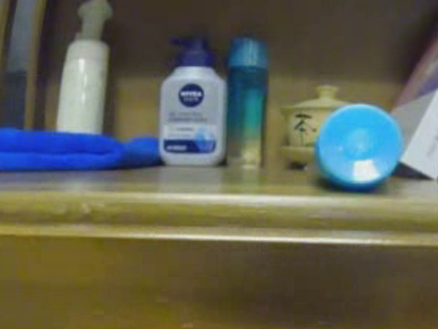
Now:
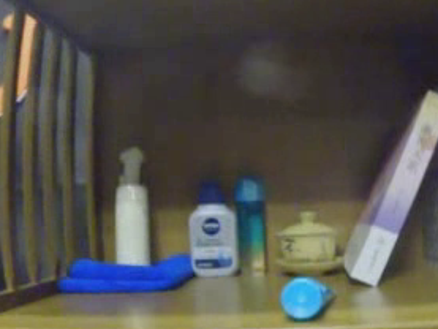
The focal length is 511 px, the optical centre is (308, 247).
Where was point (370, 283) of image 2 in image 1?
[428, 174]
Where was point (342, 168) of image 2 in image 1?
[377, 44]
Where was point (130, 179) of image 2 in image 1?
[88, 35]
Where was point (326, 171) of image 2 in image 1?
[355, 47]
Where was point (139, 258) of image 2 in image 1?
[86, 129]
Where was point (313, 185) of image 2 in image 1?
[336, 61]
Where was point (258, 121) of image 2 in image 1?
out of view
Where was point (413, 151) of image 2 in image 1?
out of view
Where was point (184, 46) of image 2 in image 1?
out of view
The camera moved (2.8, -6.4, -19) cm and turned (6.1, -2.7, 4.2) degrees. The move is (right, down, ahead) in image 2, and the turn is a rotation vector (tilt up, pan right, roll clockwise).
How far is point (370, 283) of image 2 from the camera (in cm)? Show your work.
In image 1: (428, 174)
Lens distortion: too large to triangulate
Depth by eye ≈ 51.6 cm
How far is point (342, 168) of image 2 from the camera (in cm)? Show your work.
In image 1: (377, 44)
Lens distortion: too large to triangulate
Depth by eye ≈ 67.3 cm
